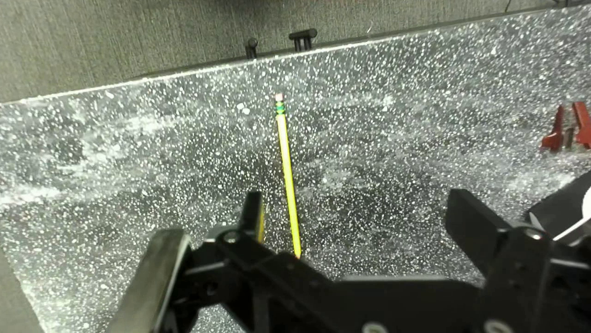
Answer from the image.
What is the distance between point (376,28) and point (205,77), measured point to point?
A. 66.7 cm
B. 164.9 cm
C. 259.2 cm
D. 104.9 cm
D. 104.9 cm
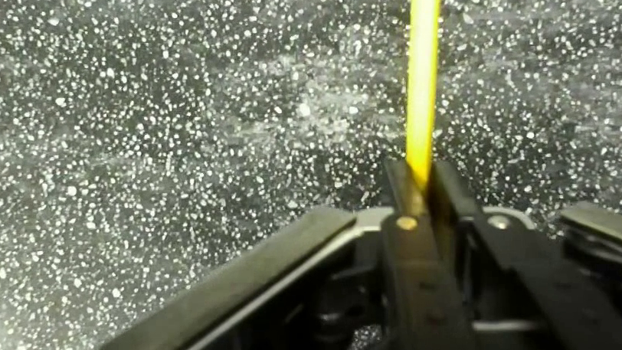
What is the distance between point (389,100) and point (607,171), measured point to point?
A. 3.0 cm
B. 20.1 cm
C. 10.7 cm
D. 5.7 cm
C. 10.7 cm
